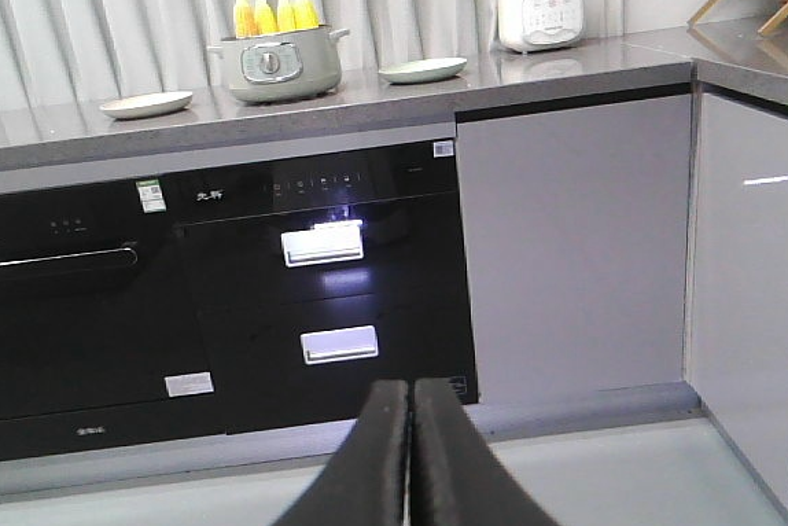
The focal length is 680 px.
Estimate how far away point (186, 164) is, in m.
1.347
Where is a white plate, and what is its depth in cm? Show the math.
Position in the image: (169, 102)
Edge pixels: (102, 111), (189, 100)
Span in pixels = √((189 − 102)² + (111 − 100)²) = 88 px
Real span ≈ 17.8 cm
Distance = focal length × real span ÷ span in pixels = 680 × 17.8 ÷ 88 = 137.5 cm
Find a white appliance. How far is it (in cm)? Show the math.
Position in the image: (541, 14)
Edge pixels: (497, 2), (582, 2)
Span in pixels = 582 − 497 = 85 px
Real span ≈ 21.1 cm
Distance = focal length × real span ÷ span in pixels = 680 × 21.1 ÷ 85 = 168.8 cm
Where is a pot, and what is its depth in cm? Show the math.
Position in the image: (282, 65)
Edge pixels: (223, 73), (337, 58)
Span in pixels = √((337 − 223)² + (73 − 58)²) = 115 px
Real span ≈ 23.9 cm
Distance = focal length × real span ÷ span in pixels = 680 × 23.9 ÷ 115 = 141.3 cm
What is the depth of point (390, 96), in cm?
133.5
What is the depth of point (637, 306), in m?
1.496
